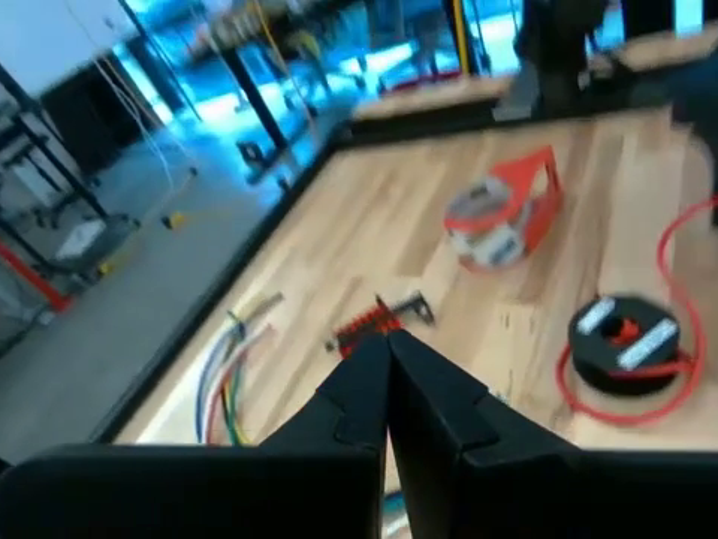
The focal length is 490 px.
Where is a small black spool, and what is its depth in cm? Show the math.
Pixel: (605, 357)
Endpoints: (624, 297), (624, 396)
Size in the image = 396 − 297 = 99 px
Actual size ≈ 7.0 cm
Distance from the camera = focal length × actual size ÷ size in the image = 490 × 7.0 ÷ 99 = 34.6 cm
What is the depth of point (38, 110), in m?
3.447
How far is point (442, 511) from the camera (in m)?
0.065
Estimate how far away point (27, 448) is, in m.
2.133
